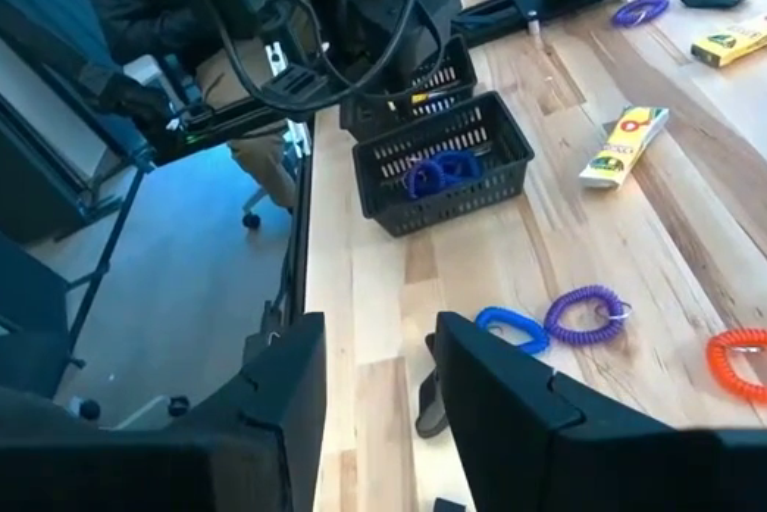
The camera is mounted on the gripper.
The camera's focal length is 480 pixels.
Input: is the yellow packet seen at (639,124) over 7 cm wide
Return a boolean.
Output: False
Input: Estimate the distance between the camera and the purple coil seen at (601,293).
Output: ~35.4 cm
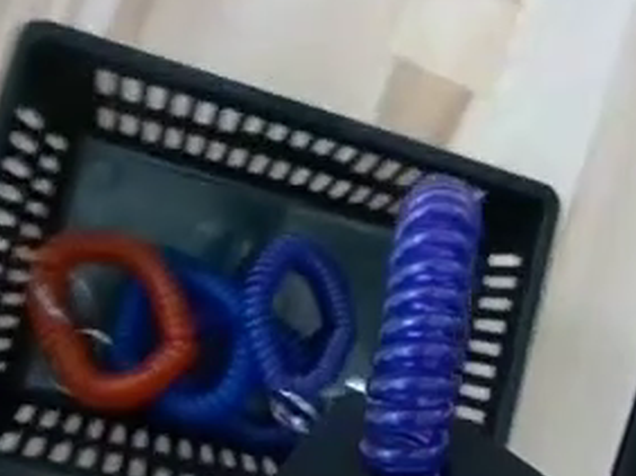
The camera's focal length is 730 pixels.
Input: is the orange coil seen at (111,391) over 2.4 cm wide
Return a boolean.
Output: True
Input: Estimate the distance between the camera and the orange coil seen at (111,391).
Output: ~21.3 cm
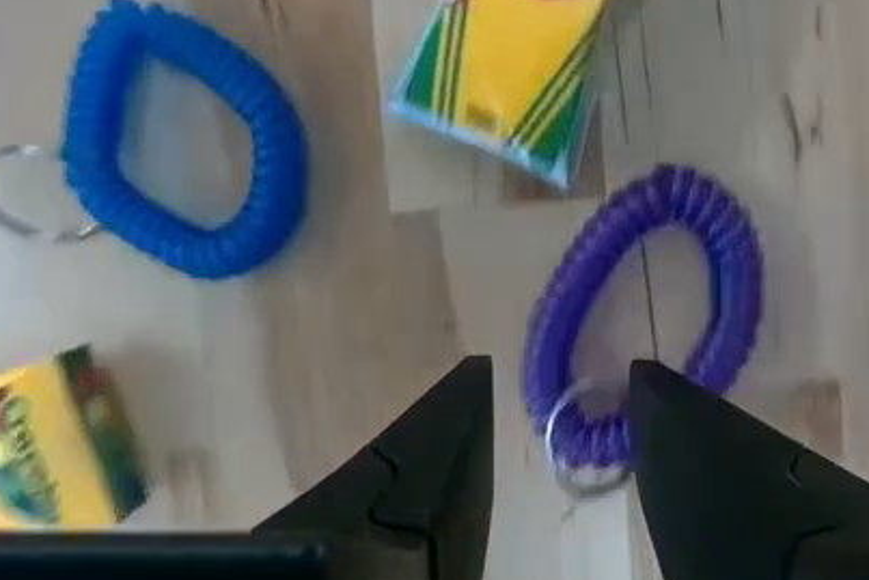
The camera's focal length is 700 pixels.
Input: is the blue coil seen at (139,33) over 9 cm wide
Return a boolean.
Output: False
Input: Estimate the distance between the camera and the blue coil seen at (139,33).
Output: ~13.9 cm
